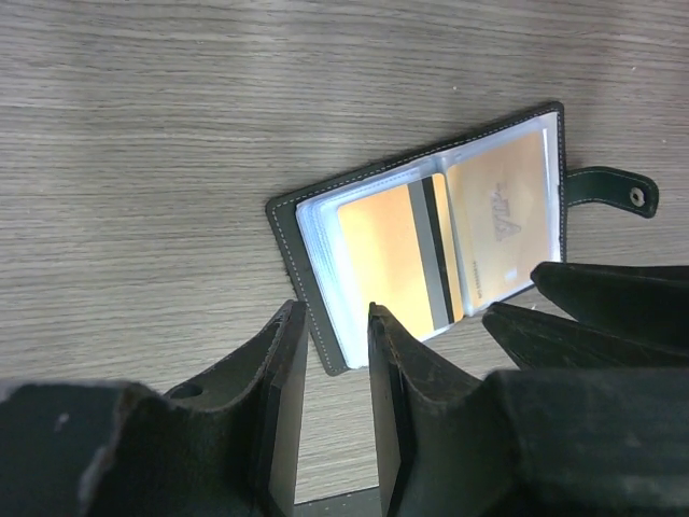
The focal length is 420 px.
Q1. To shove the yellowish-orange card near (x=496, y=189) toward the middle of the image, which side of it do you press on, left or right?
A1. right

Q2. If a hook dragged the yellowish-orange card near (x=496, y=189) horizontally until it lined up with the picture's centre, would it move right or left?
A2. left

